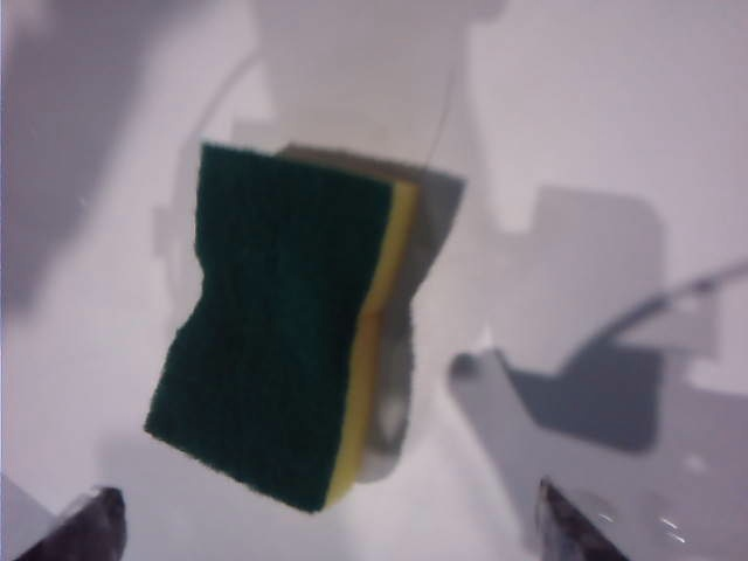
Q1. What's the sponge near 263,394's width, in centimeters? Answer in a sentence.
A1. From the image, the width of the sponge near 263,394 is estimated at 6.3 centimeters.

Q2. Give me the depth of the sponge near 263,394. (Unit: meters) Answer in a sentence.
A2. In camera coordinates, the sponge near 263,394 has a depth of 0.166 meters.

